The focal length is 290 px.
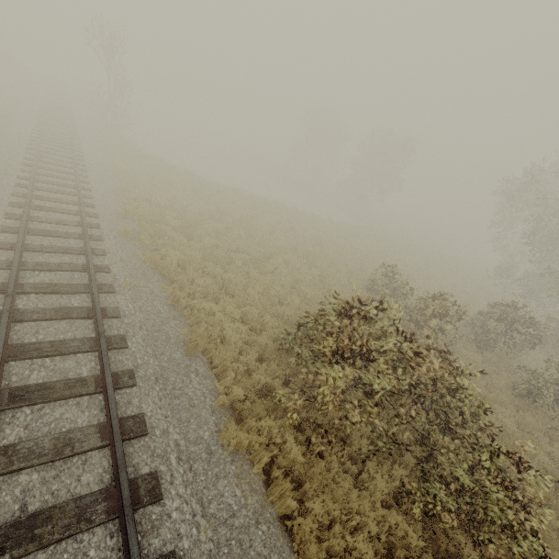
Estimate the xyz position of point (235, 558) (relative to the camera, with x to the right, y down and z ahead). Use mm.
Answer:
(-604, 3832, 4066)

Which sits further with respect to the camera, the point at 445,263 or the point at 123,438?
the point at 445,263

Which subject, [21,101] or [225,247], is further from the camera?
[21,101]

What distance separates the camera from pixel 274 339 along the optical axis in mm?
9281

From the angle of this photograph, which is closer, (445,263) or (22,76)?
(445,263)

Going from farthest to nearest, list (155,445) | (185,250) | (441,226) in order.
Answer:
1. (441,226)
2. (185,250)
3. (155,445)

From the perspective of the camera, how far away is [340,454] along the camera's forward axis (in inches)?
251

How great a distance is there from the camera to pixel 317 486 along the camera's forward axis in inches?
216

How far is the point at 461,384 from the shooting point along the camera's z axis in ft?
20.7

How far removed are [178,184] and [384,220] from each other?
30867mm

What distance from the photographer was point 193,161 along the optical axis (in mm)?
33534

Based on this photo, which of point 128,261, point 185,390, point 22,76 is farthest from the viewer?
point 22,76

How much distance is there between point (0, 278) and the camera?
6742mm

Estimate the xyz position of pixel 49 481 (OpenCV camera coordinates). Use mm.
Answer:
(-3081, 2700, 3948)

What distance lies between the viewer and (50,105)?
2737 cm

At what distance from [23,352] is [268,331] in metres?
5.75

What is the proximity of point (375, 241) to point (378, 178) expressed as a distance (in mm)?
16715

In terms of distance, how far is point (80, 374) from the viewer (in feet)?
17.7
